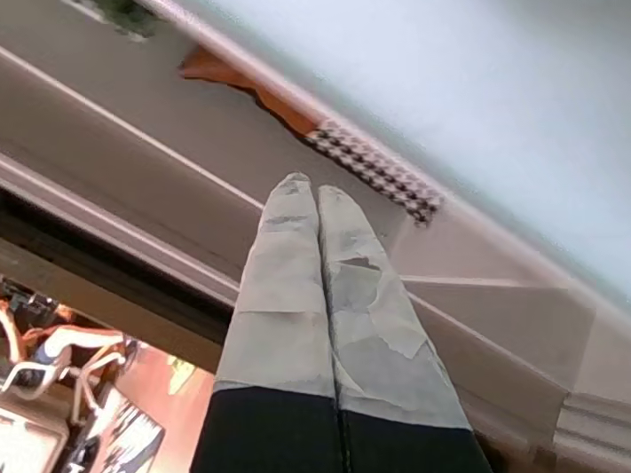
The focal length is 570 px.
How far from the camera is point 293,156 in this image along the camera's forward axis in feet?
2.539

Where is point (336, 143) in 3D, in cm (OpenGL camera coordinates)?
(2.5, 12.0, -73.8)

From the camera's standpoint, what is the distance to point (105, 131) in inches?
27.47

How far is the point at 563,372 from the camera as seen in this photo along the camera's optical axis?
1004 mm

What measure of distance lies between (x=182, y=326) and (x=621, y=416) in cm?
69.5

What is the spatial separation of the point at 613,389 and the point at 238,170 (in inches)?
27.68

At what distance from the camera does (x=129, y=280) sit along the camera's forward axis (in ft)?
2.736

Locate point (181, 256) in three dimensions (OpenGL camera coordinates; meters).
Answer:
(-0.175, -0.026, -0.728)

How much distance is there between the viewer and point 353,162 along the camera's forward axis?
2.507 ft

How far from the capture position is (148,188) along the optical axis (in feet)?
2.376

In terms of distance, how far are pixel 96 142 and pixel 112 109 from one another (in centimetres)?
4.9

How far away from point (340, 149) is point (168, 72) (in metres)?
0.239

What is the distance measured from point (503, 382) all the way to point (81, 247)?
702 millimetres

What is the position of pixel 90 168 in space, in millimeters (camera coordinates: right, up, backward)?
(-287, 87, -703)

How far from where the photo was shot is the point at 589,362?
1.017 meters

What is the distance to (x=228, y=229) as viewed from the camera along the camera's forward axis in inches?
29.49

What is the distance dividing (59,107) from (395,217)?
482 millimetres

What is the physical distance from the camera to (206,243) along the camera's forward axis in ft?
2.417
